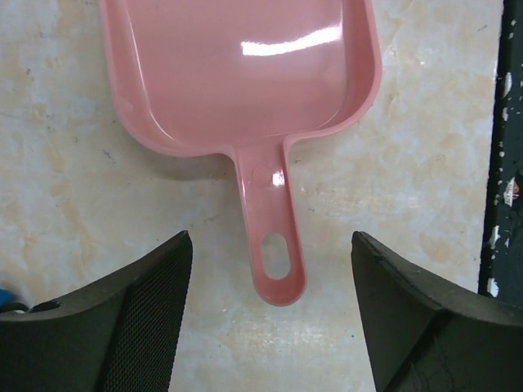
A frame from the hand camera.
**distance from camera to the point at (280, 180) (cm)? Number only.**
19.0

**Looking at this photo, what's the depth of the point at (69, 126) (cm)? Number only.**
20.8

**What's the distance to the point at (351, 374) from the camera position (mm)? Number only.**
220

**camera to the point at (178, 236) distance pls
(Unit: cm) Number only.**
13.9

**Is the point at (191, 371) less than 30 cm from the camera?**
Yes

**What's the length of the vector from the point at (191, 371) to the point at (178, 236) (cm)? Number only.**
12.2

